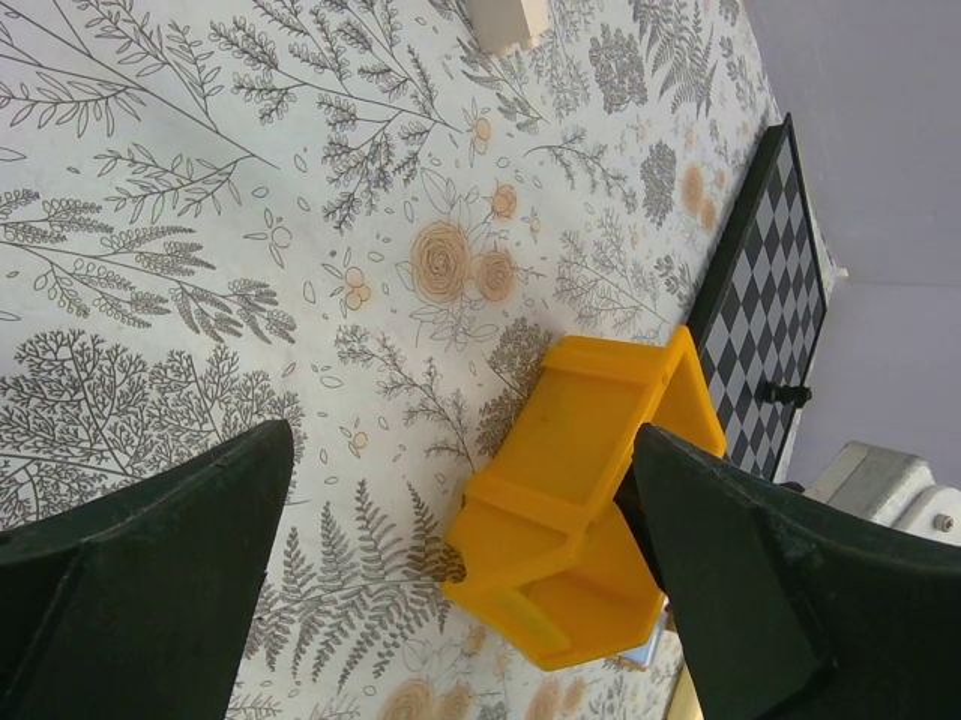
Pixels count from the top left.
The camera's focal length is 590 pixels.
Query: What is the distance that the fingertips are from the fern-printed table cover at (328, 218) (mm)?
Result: 129 mm
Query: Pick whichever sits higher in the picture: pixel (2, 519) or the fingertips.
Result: the fingertips
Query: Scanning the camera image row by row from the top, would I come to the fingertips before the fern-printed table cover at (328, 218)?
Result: no
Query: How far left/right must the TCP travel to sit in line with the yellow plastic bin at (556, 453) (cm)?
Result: right by 4.7 cm
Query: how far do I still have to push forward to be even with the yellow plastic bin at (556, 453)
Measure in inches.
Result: 3.2 in
